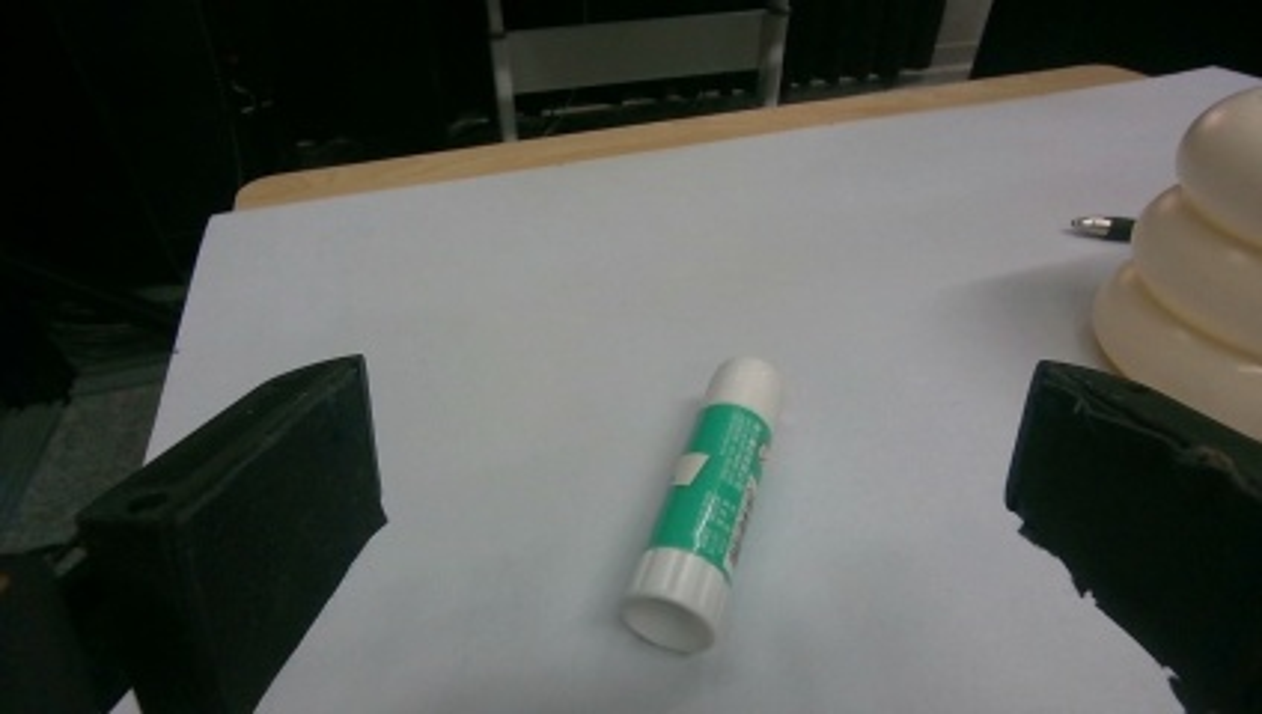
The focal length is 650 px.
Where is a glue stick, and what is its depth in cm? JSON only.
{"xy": [680, 584], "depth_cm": 15.9}
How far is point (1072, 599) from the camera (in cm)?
18.2
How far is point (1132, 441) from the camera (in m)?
0.07
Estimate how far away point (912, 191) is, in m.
0.38
